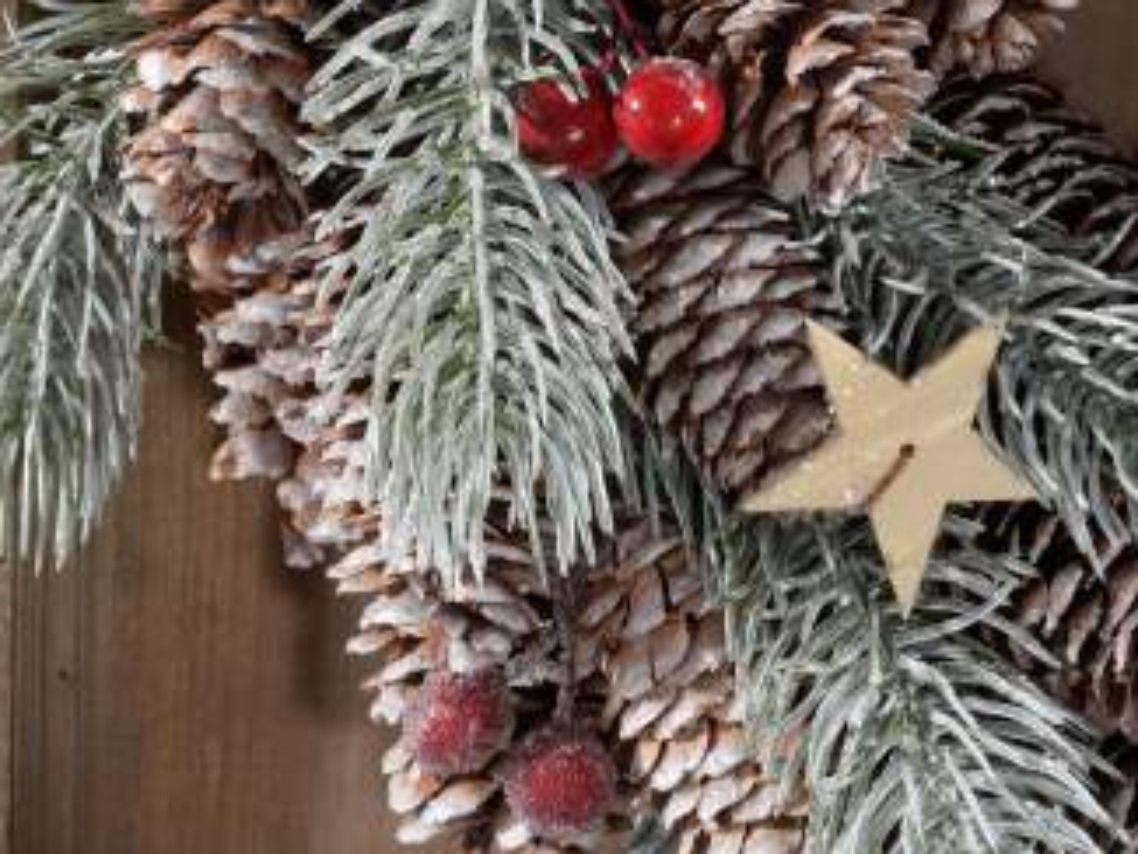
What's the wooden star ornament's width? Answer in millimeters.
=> ~40 millimeters
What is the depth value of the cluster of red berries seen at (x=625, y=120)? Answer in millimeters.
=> ~494 millimeters
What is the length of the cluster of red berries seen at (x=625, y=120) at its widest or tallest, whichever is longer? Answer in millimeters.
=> ~31 millimeters
